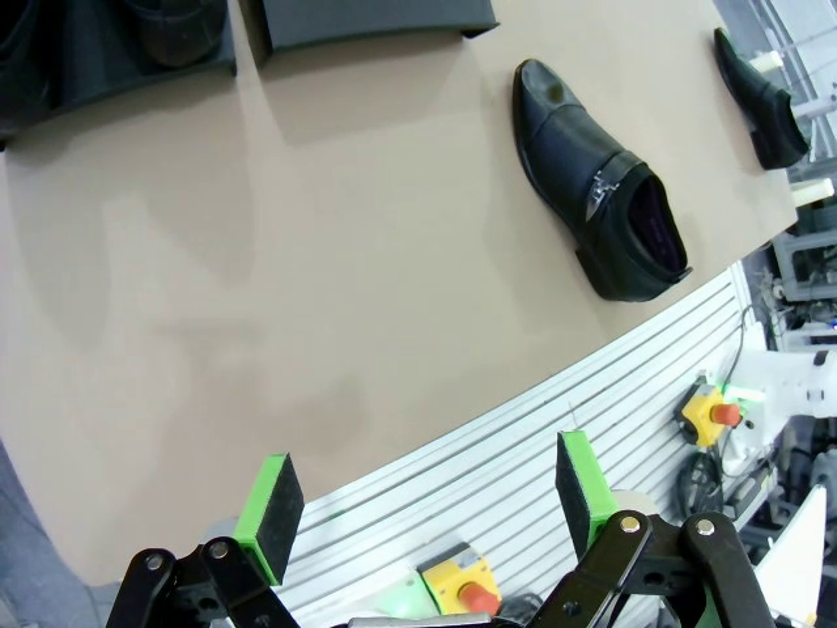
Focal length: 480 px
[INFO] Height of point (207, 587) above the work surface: 28.0 cm
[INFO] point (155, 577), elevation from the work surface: 28.2 cm
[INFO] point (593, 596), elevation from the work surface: 32.4 cm
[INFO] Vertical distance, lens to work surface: 38.3 cm
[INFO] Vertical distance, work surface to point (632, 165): 9.3 cm
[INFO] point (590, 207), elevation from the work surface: 5.7 cm
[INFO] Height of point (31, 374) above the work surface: 0.0 cm
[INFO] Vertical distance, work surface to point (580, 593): 32.2 cm
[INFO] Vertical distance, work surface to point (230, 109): 0.0 cm
